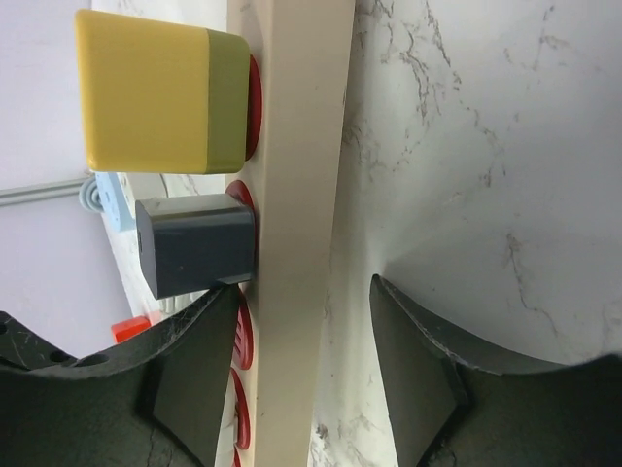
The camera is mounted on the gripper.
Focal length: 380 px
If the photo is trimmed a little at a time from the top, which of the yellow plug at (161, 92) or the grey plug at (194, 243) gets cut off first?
the yellow plug
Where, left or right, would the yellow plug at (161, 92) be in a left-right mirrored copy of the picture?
right
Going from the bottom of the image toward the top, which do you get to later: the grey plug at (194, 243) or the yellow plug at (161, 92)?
the yellow plug
